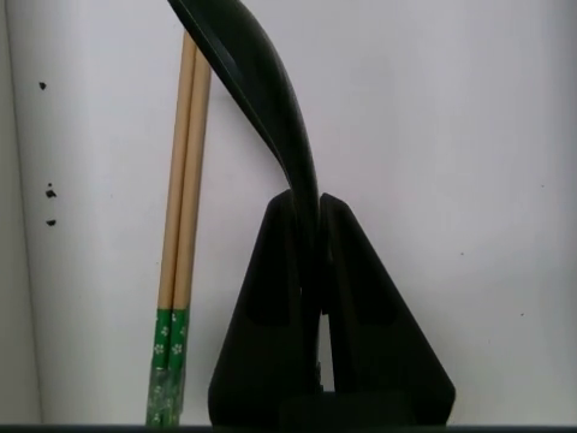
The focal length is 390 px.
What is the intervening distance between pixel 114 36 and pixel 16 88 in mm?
51

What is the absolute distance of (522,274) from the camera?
0.20m

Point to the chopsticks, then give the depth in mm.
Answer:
(184, 181), 180 mm

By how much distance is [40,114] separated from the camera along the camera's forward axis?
176 mm

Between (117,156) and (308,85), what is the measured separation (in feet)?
0.31

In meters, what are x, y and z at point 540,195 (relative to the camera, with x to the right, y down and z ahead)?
(0.124, -0.010, 0.196)

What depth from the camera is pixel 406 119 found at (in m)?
0.19

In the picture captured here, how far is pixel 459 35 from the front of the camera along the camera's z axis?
19.3cm

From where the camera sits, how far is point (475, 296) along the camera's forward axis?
193 millimetres

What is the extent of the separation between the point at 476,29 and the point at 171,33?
148mm

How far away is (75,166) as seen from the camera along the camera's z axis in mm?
177

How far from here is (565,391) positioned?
0.20 m

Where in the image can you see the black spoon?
[259,84]

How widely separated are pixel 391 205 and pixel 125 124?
0.13 m

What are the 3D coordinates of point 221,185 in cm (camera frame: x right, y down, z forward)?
(-3.2, -1.4, 18.3)

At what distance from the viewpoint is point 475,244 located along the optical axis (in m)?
0.19
